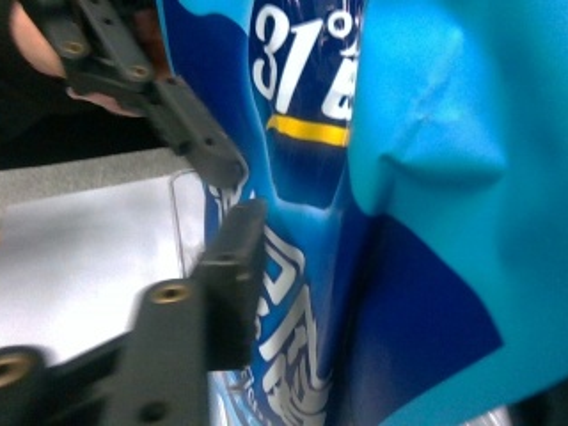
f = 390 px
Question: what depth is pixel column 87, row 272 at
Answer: 31.5 cm

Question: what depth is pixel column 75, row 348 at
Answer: 26.8 cm

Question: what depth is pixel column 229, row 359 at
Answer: 7.8 cm

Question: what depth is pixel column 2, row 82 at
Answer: 22.4 cm

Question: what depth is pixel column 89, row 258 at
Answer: 32.6 cm

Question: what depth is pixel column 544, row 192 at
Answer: 4.1 cm

